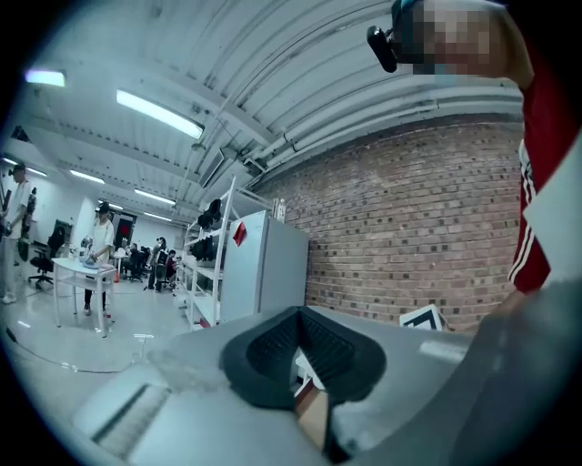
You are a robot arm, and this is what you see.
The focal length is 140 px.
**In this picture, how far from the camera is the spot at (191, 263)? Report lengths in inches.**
74.0 in.

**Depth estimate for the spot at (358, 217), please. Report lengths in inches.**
40.8 in.

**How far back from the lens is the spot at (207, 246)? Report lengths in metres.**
1.217 m.

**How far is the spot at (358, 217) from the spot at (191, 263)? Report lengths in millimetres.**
2389 mm.

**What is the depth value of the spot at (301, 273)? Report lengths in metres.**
1.107 m.

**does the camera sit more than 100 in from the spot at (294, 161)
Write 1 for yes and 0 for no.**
0

